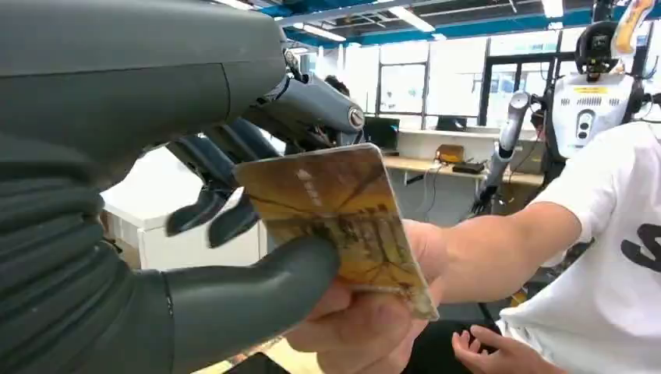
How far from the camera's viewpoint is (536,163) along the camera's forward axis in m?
2.264

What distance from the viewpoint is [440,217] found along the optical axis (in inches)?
110.81

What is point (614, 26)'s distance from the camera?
4.841ft

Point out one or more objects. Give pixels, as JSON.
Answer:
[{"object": "card", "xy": [343, 210]}]

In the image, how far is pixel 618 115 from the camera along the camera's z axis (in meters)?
1.415

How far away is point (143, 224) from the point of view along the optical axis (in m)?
0.424
